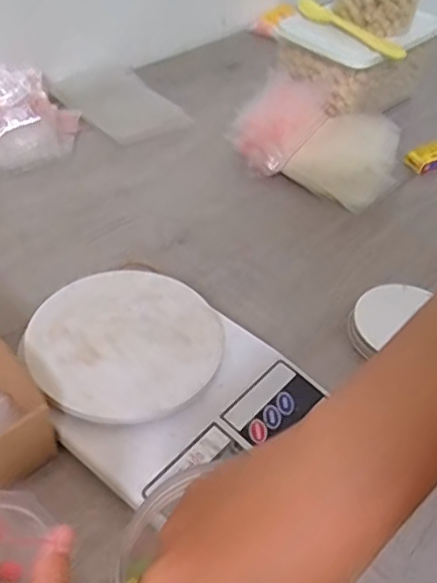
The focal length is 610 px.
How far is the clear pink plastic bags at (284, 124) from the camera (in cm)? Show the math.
Endpoints: (320, 86), (250, 167)
Actual size ≈ 11.3 cm
Size in pixels = √((320 − 250)² + (167 − 86)²) = 107 px
Distance from the camera = focal length × actual size / size in pixels = 610 × 11.3 / 107 = 64.4 cm
